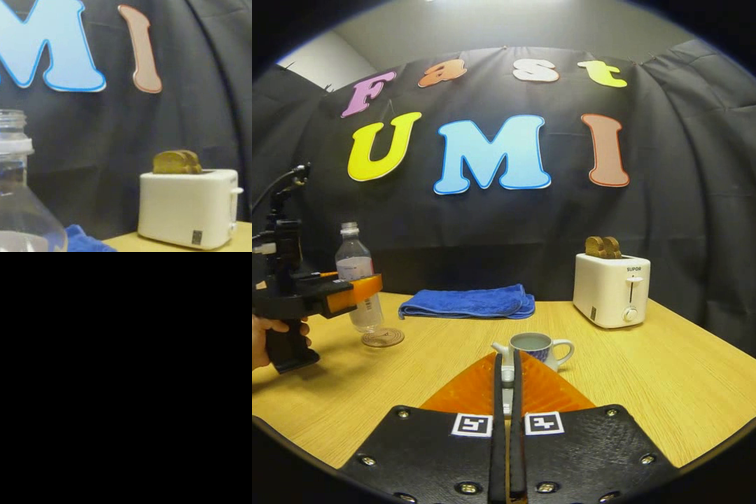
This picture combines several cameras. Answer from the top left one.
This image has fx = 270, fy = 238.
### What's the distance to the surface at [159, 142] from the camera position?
81.3 cm

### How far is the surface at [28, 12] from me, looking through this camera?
59.9 cm

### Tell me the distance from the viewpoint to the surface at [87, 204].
60.1 cm

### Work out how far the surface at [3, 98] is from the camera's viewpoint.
50.3 cm

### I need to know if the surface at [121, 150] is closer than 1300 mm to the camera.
Yep

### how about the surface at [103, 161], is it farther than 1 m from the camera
Nope

